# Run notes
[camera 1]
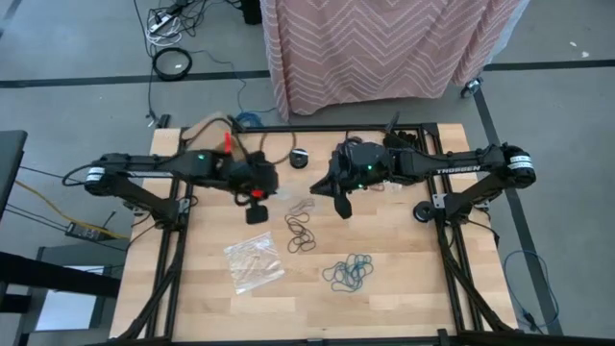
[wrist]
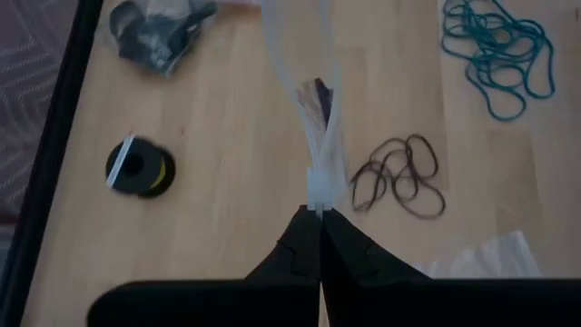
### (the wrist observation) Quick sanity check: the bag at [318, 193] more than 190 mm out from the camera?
no

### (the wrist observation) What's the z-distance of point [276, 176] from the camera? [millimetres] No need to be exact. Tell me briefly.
Roughly 335 mm from the viewpoint.

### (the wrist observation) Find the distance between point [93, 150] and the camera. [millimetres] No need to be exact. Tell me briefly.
375 mm.

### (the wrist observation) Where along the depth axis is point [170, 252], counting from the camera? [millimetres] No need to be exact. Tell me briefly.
Depth: 330 mm.

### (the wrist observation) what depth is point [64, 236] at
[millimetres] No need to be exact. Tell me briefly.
About 352 mm.

